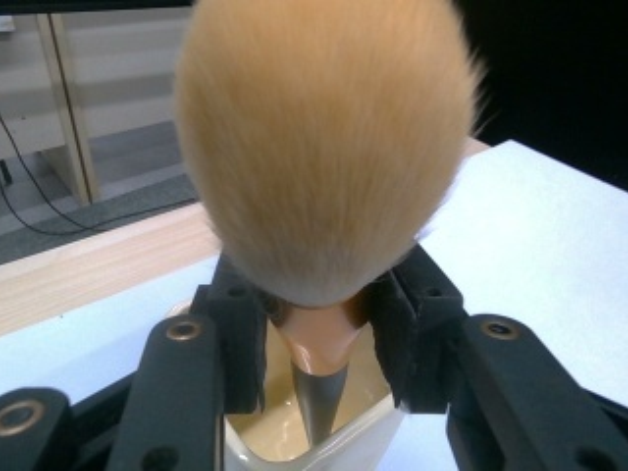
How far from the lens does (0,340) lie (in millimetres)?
256

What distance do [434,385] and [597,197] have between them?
1.776ft

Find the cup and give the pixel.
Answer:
(371, 436)

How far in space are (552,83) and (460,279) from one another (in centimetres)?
96.7

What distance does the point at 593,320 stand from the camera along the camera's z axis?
1.175 ft

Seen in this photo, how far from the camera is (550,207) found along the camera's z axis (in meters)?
0.49

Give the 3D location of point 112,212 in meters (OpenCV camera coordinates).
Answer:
(-0.705, -0.079, 1.433)

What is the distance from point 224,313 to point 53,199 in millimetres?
1609

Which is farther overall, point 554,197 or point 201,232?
point 554,197

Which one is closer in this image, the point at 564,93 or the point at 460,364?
the point at 460,364

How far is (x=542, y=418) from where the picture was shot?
54mm

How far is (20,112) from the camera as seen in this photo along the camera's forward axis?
110.9 centimetres

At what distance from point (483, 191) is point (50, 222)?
1.33m

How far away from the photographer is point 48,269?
33.2 cm

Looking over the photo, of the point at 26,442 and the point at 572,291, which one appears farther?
the point at 572,291

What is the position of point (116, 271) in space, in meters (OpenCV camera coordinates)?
(-0.163, 0.030, 0.337)

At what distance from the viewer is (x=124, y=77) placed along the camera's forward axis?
4.225 ft

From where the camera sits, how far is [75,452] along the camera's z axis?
0.06m
